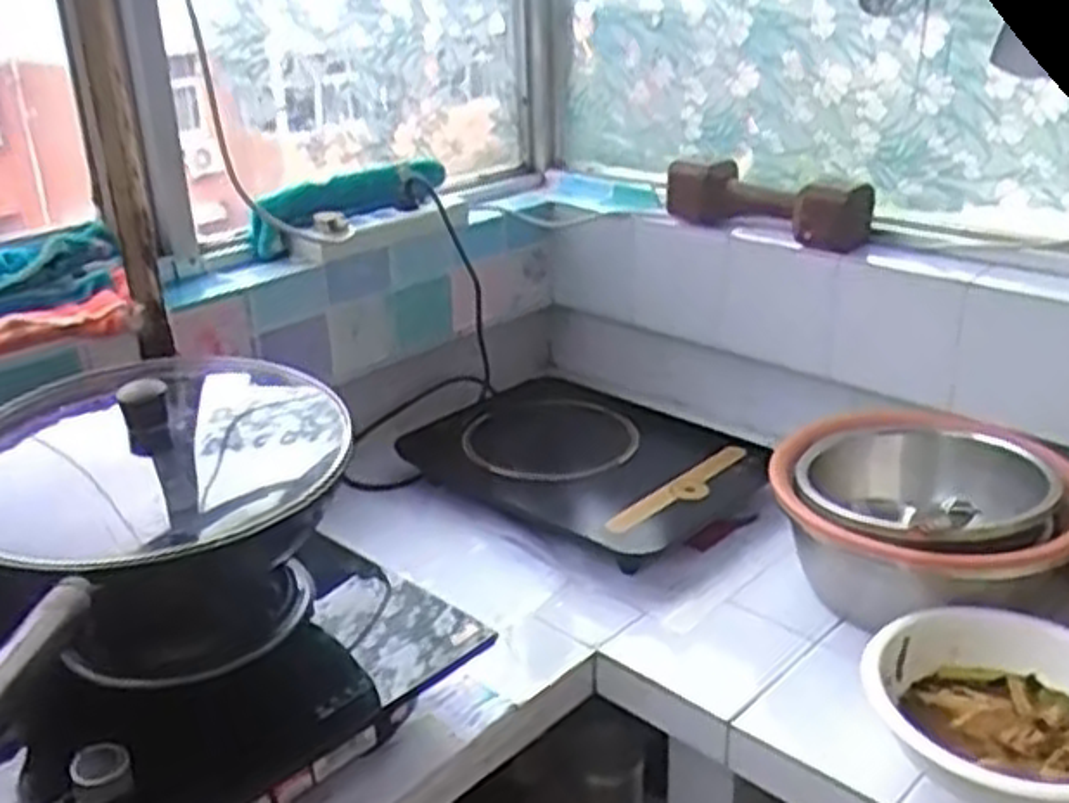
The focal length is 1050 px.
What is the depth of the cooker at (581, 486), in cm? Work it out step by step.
Edge pixels: (395, 444), (764, 482)
Physical size ≈ 44.4 cm
Size in the image = √((764 − 395)² + (482 − 444)²) = 371 px
Depth = focal length × physical size / size in the image = 1050 × 44.4 / 371 = 125.7 cm
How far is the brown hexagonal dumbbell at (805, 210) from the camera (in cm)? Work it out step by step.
Edge pixels: (666, 185), (872, 221)
Physical size ≈ 25.1 cm
Size in the image = √((872 − 666)² + (221 − 185)²) = 209 px
Depth = focal length × physical size / size in the image = 1050 × 25.1 / 209 = 126.1 cm
